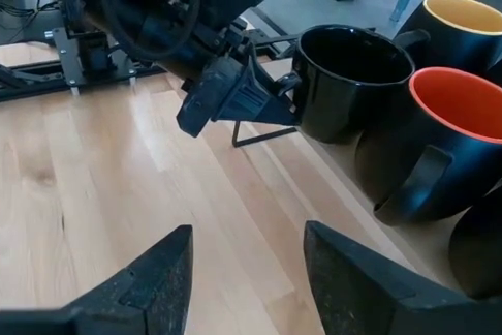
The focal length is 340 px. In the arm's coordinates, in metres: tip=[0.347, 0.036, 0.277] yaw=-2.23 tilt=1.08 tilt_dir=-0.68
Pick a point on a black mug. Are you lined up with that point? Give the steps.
Black mug: at (437, 149)
Where the gripper would land, going straight down: below the picture
Offset right in the picture ≈ 0.146 m
Offset up in the picture ≈ 0.114 m
Picture right, in the arm's axes = (cos(yaw), sin(yaw)) = (cos(-2.23), sin(-2.23)) = (-0.612, -0.790)
Picture up, in the arm's axes = (-sin(yaw), cos(yaw)) = (0.790, -0.612)
Move = offset right × picture right + offset up × picture up = 0.146 × (-0.612, -0.790) + 0.114 × (0.790, -0.612) = (0.001, -0.185) m
New position = tip + move = (0.347, 0.036) + (0.001, -0.185) = (0.348, -0.149) m
Distance to move = √(0.001² + (-0.185)²) = 0.185 m
Lined up (within 0.02 m)? 0.185 ≥ 0.02, so no
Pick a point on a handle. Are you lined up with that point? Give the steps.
Handle: at (398, 208)
Where the gripper would land, going straight down: below the picture
Offset right in the picture ≈ 0.134 m
Offset up in the picture ≈ 0.099 m
Picture right, in the arm's axes = (cos(yaw), sin(yaw)) = (cos(-2.23), sin(-2.23)) = (-0.612, -0.790)
Picture up, in the arm's axes = (-sin(yaw), cos(yaw)) = (0.790, -0.612)
Move = offset right × picture right + offset up × picture up = 0.134 × (-0.612, -0.790) + 0.099 × (0.790, -0.612) = (-0.004, -0.166) m
New position = tip + move = (0.347, 0.036) + (-0.004, -0.166) = (0.343, -0.130) m
Distance to move = √((-0.004)² + (-0.166)²) = 0.166 m
Lined up (within 0.02 m)? 0.166 ≥ 0.02, so no
